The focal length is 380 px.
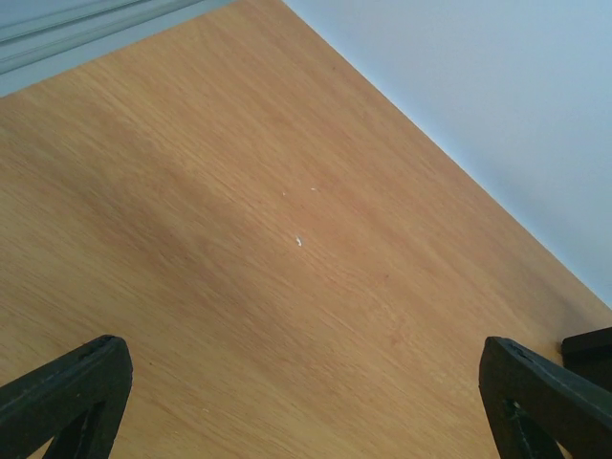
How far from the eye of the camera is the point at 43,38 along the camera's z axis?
0.863 feet

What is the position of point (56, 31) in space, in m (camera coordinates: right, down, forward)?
(-0.182, -0.145, 0.274)

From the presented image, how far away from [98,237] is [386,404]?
21.8 cm

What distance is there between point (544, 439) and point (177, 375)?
0.563 feet

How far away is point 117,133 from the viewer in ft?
0.82

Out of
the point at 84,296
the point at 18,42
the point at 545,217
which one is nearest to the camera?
the point at 84,296

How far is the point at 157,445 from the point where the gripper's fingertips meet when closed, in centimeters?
13.0

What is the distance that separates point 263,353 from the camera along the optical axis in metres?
0.23

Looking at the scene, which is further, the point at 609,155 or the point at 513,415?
the point at 609,155

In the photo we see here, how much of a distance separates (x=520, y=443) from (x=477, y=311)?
0.33 metres

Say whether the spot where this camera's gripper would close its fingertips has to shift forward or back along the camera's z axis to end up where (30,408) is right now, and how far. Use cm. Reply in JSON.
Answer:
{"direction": "back", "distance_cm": 3.3}

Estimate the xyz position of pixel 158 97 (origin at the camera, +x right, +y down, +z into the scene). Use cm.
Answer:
(-11.1, -10.0, 28.6)

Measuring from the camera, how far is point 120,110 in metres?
0.26

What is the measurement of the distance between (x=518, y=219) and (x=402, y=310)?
14.50 inches

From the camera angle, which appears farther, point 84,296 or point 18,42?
point 18,42

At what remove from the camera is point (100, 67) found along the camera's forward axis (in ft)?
0.88

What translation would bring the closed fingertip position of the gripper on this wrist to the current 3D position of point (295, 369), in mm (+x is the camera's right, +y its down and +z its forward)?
(-6, 57, 142)

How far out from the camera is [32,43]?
256 millimetres

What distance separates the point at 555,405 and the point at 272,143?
0.964 feet

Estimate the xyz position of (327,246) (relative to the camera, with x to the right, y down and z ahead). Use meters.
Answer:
(0.020, 0.016, 0.307)

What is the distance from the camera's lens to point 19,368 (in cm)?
16.4

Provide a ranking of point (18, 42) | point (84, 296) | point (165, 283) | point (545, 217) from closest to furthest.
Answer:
point (84, 296), point (165, 283), point (18, 42), point (545, 217)

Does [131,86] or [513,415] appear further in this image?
[131,86]

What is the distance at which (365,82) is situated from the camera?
1.624ft

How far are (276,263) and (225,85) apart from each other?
17.4 cm

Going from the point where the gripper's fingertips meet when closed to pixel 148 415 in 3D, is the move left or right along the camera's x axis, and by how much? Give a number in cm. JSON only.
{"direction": "left", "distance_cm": 7.6}

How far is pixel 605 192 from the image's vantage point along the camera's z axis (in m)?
0.51
